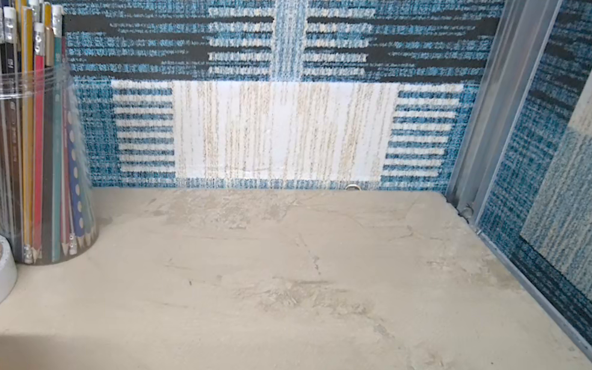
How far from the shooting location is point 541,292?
17.47 inches

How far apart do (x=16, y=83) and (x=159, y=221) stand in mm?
178

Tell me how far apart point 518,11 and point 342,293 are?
1.071ft

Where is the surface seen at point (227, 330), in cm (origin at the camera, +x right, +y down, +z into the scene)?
(-5.1, 9.8, 28.1)

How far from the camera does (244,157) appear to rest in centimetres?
50.2

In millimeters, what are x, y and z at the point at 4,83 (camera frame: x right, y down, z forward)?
(-202, -67, 255)

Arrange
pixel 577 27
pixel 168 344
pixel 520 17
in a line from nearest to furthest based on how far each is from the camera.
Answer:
pixel 168 344, pixel 577 27, pixel 520 17

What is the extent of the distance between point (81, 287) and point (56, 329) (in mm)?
45

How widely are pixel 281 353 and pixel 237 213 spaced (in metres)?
0.18

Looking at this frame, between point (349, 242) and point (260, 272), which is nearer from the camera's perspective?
point (260, 272)

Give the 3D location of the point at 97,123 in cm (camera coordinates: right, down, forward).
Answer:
(-23.7, -6.9, 45.5)

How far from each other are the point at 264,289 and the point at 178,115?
240mm

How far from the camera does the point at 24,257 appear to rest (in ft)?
1.00

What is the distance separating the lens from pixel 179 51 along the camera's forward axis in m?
0.45

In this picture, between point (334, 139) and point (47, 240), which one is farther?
point (334, 139)

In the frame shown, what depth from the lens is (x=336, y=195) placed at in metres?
0.49

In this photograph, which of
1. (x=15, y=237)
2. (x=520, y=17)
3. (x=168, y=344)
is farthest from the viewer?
(x=520, y=17)

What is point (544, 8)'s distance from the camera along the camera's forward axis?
1.506 ft

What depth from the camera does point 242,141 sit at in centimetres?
49.5

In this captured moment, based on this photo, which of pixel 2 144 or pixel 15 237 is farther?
pixel 15 237

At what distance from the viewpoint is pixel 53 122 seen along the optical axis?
28.5 cm

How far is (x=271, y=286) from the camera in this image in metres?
0.33

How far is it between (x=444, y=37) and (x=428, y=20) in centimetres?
2.6
